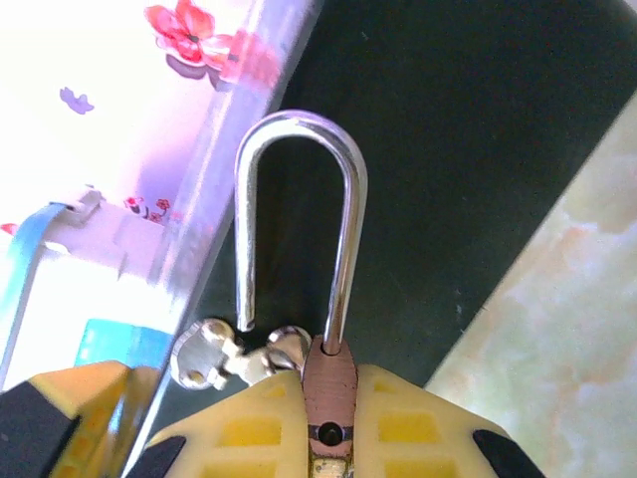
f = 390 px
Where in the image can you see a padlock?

(329, 383)

